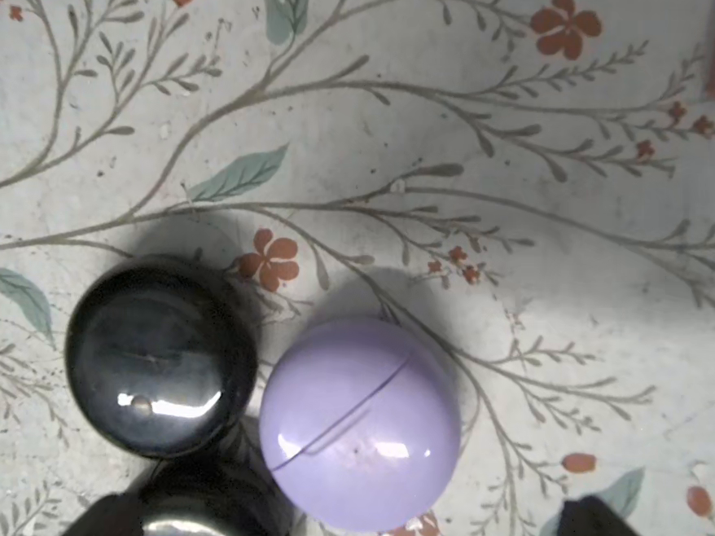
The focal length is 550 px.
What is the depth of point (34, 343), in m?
0.16
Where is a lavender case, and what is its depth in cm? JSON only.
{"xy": [360, 423], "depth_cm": 12.5}
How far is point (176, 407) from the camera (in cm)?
13.2
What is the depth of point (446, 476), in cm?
12.9
